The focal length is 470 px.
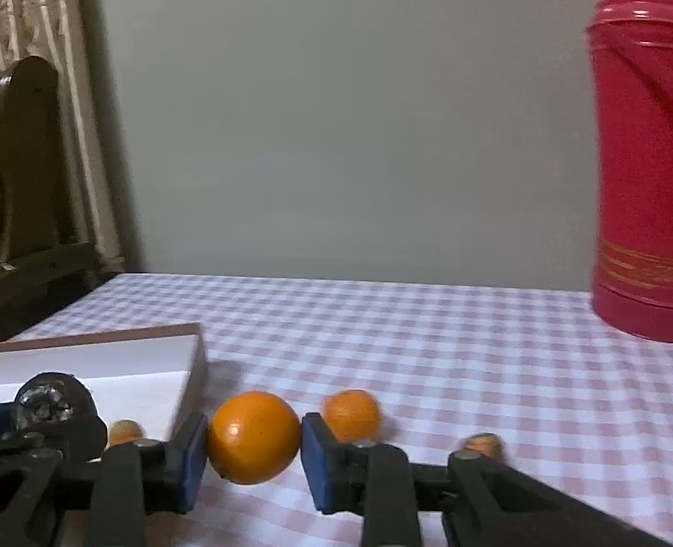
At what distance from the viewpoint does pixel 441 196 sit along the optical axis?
56.6 cm

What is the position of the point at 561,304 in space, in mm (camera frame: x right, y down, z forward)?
(247, 29, 479)

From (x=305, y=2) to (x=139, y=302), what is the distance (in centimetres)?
45.5

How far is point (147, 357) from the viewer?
38.7 centimetres

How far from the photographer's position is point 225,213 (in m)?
0.684

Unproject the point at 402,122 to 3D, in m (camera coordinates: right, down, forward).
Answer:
(0.084, -0.182, 0.555)

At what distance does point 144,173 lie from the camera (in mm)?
717

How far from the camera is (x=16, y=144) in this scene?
0.599 metres

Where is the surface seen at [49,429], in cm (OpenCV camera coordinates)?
(-11.5, 6.3, 16.1)

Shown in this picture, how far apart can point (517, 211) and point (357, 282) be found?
0.217 meters

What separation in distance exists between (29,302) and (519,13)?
2.471 ft

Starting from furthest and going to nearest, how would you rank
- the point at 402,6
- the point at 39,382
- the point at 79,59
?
the point at 79,59 > the point at 402,6 > the point at 39,382

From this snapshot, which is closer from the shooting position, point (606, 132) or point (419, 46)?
point (606, 132)

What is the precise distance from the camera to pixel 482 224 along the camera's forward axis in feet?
1.824

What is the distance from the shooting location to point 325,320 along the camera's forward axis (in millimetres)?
494

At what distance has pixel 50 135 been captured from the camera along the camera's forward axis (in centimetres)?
65.9

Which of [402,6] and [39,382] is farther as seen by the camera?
[402,6]

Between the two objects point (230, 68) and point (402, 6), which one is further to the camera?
point (230, 68)

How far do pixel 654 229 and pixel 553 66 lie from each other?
0.222 meters

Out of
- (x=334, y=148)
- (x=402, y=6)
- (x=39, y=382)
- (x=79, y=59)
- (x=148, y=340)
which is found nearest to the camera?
(x=39, y=382)

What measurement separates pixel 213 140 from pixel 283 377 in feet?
1.346

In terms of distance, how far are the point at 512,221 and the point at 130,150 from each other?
58.5cm

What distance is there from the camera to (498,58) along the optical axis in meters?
0.489
